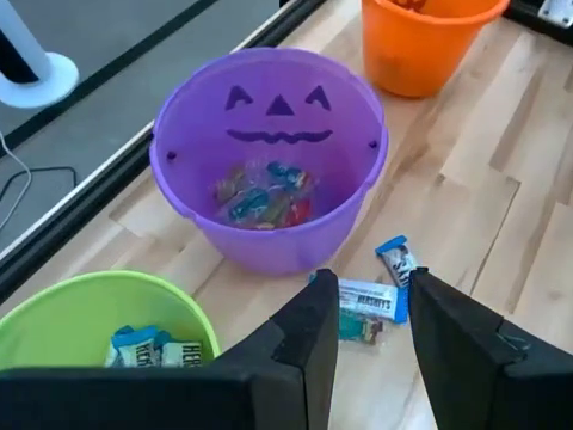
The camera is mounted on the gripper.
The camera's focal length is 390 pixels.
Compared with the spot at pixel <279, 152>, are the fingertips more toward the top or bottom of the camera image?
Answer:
Bottom
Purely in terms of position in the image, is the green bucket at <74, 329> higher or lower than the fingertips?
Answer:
Lower
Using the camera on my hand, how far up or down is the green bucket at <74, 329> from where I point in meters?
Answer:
Down by 0.111 metres
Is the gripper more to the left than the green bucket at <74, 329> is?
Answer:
Nope
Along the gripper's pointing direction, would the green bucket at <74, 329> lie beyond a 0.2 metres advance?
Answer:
Nope
